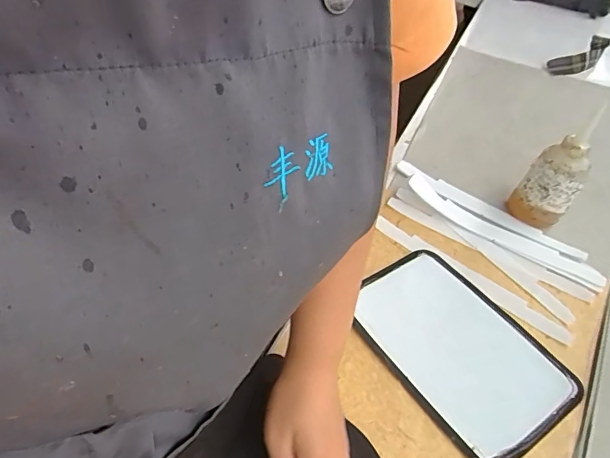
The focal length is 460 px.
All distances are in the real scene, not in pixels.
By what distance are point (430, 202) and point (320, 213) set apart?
447 millimetres

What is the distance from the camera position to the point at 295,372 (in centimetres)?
33.5

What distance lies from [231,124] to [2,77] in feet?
0.220

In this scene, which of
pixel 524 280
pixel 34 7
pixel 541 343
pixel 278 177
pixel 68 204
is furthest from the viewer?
pixel 524 280

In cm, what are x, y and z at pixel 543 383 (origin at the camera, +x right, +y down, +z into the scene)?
(23.3, 15.3, 44.4)

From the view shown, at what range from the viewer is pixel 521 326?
497mm

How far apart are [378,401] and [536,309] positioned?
0.722 ft

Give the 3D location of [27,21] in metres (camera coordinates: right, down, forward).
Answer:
(-0.068, -0.050, 0.114)

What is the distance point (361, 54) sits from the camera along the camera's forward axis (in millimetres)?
195

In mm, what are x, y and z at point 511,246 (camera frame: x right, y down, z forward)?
(252, 24, 570)

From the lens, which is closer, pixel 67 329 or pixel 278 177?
pixel 67 329

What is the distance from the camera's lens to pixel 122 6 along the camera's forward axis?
0.127m

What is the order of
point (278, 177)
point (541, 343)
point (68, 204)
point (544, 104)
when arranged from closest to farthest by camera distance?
point (68, 204) → point (278, 177) → point (541, 343) → point (544, 104)

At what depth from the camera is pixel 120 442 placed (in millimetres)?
273

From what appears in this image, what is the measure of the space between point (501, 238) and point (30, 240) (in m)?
0.550

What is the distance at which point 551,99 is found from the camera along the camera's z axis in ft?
2.675

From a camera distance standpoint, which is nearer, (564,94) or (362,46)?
(362,46)

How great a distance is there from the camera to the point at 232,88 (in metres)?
0.158

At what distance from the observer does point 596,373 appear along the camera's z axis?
1.491 ft

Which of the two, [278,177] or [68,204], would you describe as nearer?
[68,204]

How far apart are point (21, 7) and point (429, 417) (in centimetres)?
42.6

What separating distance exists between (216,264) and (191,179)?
33 millimetres

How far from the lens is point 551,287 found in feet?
1.736
